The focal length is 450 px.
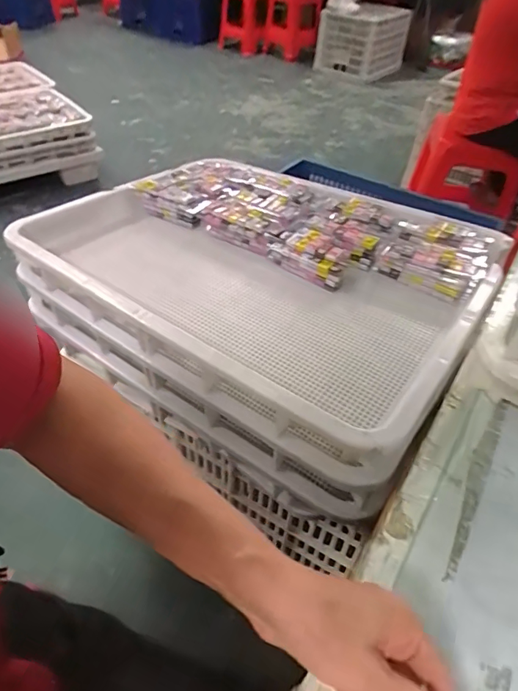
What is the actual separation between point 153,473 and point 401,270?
48.1 cm

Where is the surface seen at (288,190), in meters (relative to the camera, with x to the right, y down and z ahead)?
(0.052, -0.273, 0.794)

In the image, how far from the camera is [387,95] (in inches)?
89.62

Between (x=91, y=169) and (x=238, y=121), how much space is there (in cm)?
93.2

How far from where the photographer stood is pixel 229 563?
0.265 m

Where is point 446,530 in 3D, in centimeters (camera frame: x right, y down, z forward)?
(15.3, 15.1, 37.3)

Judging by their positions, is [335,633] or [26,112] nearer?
[335,633]

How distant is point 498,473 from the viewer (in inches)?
16.34

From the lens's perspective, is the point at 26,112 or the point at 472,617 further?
the point at 26,112

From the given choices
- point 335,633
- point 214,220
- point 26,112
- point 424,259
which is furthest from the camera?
point 26,112

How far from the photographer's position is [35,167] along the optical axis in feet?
6.735

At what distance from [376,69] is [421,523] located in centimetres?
243.1

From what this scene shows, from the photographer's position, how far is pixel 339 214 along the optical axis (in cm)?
73.2

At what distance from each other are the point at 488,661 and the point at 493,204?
5.557 ft

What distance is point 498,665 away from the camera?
1.007ft

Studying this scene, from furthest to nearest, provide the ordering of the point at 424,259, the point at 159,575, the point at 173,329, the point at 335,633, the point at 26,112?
1. the point at 26,112
2. the point at 159,575
3. the point at 424,259
4. the point at 173,329
5. the point at 335,633

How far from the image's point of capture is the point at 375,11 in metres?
2.041

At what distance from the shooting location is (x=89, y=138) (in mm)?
1917

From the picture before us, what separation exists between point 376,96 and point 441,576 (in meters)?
2.549

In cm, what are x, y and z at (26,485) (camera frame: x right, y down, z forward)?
(-52.9, 31.8, 103.5)

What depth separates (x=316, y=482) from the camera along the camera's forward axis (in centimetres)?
51.0

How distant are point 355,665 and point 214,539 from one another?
3.87 inches

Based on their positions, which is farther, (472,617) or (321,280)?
(321,280)
